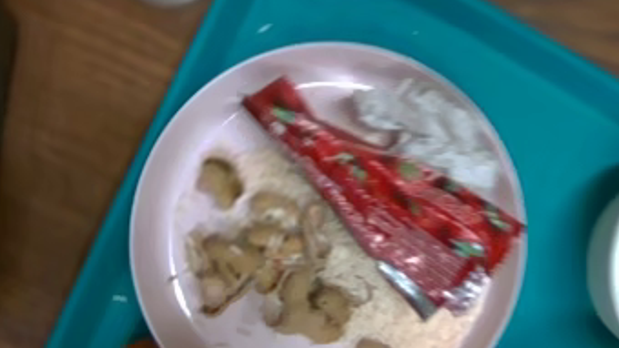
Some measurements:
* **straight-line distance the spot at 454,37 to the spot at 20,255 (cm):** 23.3
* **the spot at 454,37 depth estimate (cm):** 31.0
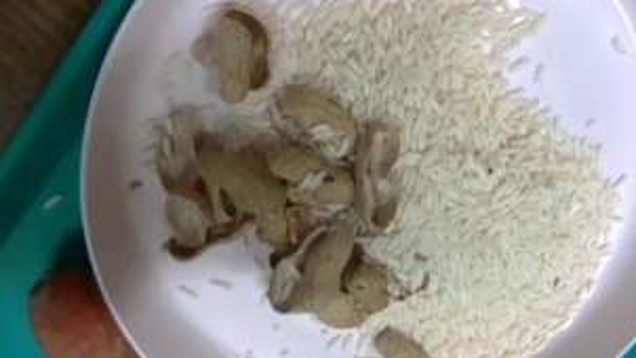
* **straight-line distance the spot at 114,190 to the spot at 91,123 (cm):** 2.3
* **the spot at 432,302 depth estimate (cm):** 22.3
